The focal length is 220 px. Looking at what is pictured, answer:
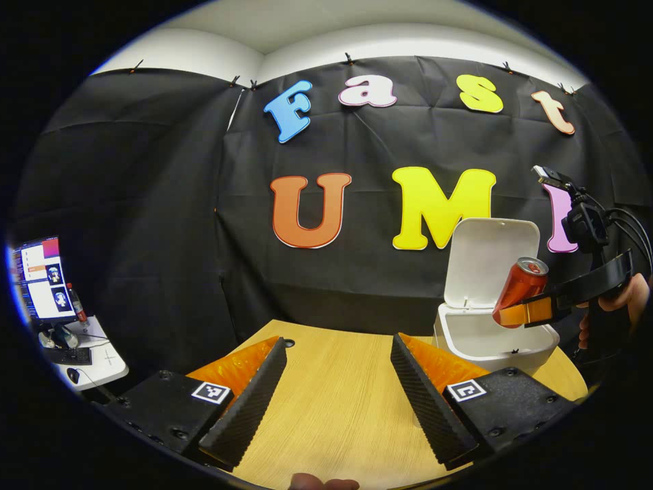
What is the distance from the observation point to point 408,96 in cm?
54.8

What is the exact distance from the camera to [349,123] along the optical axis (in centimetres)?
63.1

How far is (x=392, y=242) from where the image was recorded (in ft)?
2.125

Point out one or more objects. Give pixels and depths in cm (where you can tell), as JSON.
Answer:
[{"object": "bare wooden desktop", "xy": [330, 381], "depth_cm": 45.9}, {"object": "raised lid", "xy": [494, 262], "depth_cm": 29.2}, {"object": "white desktop garbage bin", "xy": [494, 340], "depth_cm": 30.4}, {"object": "monitor", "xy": [41, 275]}]

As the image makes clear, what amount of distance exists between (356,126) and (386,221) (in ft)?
1.271

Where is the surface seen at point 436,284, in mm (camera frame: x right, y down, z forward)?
(350, 146, 616)

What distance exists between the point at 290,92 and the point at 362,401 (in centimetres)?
117.6

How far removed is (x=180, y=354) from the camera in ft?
2.015

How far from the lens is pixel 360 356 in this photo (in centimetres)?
56.5

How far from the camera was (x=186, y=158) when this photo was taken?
2.275ft

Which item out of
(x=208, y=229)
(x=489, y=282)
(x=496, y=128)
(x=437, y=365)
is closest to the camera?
(x=437, y=365)

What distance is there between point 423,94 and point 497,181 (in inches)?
17.21

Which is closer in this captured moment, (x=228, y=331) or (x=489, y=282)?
(x=489, y=282)

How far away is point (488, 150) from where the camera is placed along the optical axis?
488 millimetres

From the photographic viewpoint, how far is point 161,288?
2.020ft

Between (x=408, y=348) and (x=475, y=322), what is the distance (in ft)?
1.035

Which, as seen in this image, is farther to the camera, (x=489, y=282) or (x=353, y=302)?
(x=353, y=302)

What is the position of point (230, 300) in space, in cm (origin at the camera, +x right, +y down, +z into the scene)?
(-39.2, 25.1, 78.3)
